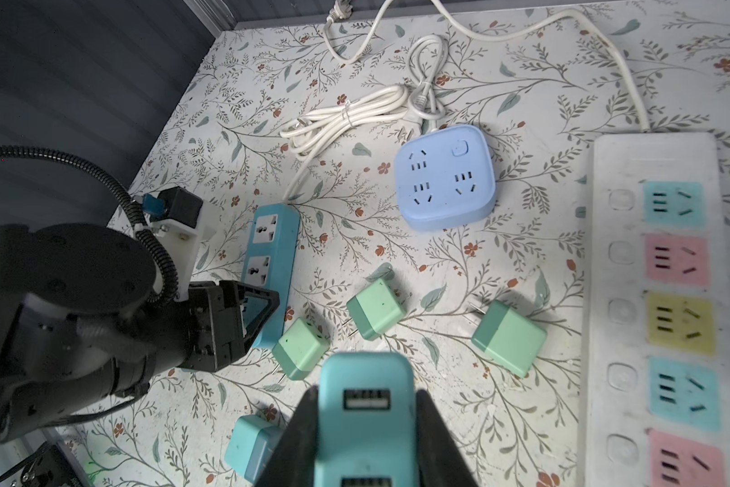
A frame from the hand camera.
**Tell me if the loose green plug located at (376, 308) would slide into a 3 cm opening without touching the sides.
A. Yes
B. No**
B

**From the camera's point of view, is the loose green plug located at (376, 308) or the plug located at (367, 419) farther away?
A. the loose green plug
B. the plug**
A

